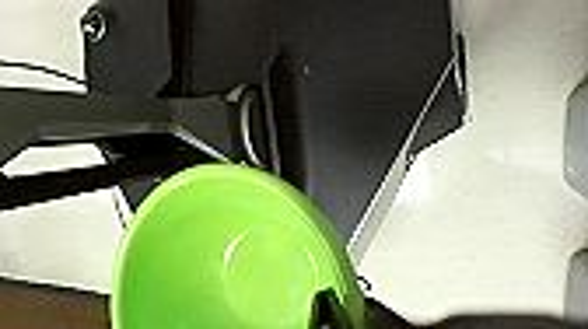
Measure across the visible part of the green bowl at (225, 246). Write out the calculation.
Actual size ≈ 10.8 cm
Opposite edges: (124, 246), (341, 246)
Size in pixels = 341 - 124 = 217 px
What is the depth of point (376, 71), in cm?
39.1
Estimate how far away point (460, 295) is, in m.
0.67
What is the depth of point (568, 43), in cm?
55.3
